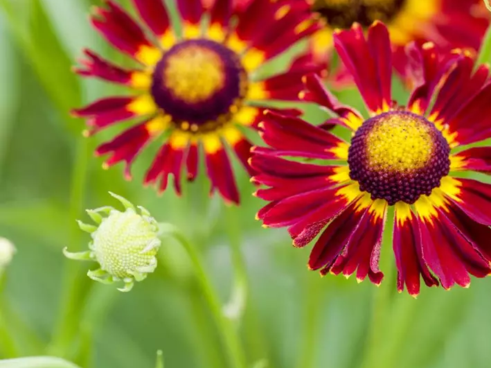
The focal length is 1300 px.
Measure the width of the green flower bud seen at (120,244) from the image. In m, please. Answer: 0.017 m
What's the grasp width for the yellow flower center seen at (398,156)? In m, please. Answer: 0.019 m
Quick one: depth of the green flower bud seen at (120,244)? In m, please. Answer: 0.239 m
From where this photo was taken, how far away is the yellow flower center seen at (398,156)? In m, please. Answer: 0.250 m
